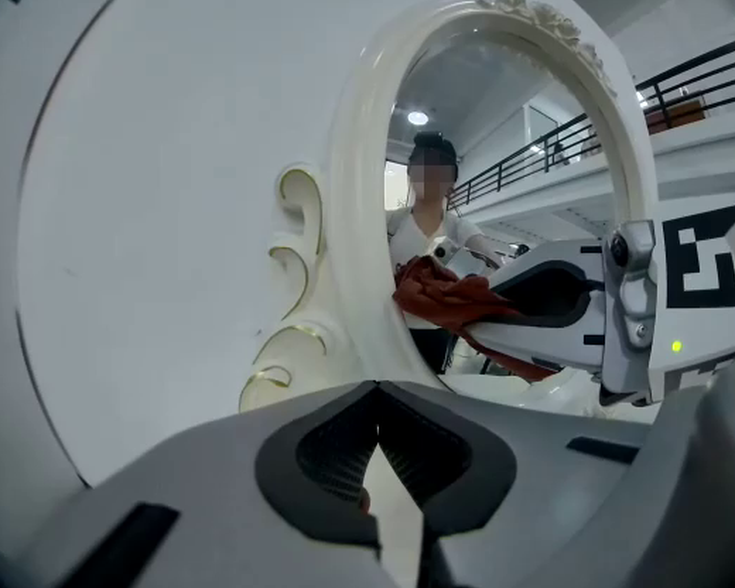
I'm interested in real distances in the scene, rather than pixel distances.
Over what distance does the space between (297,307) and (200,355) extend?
4.75 inches

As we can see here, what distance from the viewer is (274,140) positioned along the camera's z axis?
0.479ft

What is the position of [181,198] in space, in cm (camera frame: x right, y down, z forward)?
(-17.6, -8.6, 15.2)

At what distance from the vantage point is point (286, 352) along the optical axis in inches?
7.29

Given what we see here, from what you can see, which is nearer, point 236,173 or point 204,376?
point 236,173

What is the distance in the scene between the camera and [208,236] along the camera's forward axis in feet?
0.527

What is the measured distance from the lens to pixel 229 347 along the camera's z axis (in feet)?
0.594

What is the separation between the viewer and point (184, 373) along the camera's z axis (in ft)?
0.608

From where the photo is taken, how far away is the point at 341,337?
0.593 ft

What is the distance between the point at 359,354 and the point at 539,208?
381.5 centimetres

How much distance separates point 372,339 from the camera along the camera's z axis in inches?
7.16

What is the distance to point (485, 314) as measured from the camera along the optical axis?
14.5cm

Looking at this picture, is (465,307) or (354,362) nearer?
(465,307)

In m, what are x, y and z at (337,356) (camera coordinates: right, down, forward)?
(-0.027, 0.056, 0.186)

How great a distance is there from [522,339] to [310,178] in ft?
0.626

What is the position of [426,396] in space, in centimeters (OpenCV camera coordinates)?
(2.6, 4.7, 9.1)

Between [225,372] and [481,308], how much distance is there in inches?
9.29

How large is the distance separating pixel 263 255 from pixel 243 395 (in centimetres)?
14.1

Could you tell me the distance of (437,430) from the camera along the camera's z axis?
2.49 inches

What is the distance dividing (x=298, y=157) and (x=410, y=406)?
0.186 metres
